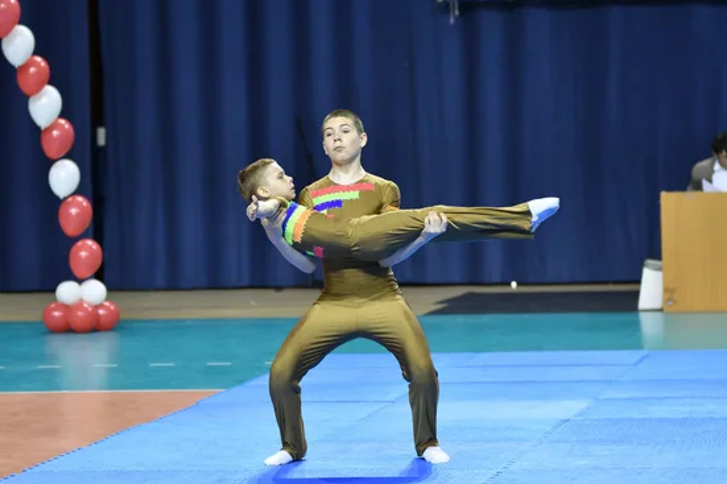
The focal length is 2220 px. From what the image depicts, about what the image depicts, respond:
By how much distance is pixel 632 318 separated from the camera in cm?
1561

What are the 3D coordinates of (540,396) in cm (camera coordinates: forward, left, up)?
(1001, -80, -70)

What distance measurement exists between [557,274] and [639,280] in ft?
2.45

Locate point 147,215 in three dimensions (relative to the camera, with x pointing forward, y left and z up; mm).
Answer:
(21333, 2081, 254)

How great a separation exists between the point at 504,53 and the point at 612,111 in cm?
111

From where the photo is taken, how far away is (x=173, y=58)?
69.1ft

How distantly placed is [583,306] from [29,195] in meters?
6.58

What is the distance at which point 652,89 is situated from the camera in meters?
19.9

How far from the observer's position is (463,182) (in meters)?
20.5

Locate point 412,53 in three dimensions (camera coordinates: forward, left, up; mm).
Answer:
(20413, -449, 1737)

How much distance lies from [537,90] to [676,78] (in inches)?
49.4

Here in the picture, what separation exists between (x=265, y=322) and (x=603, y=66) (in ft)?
16.9

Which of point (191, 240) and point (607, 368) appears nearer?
point (607, 368)

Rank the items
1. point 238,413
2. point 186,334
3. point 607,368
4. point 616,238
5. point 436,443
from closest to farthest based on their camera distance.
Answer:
point 436,443 → point 238,413 → point 607,368 → point 186,334 → point 616,238

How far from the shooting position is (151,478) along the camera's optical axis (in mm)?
7305

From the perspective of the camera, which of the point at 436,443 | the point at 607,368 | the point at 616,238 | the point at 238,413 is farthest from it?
the point at 616,238

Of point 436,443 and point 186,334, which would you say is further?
point 186,334

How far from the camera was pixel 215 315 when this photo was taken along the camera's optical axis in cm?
1748

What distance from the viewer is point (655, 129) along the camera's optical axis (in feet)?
65.4

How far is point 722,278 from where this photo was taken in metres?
15.9

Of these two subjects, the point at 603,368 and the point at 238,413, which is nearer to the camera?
the point at 238,413

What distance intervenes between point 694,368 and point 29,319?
757 cm

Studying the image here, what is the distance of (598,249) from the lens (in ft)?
66.6
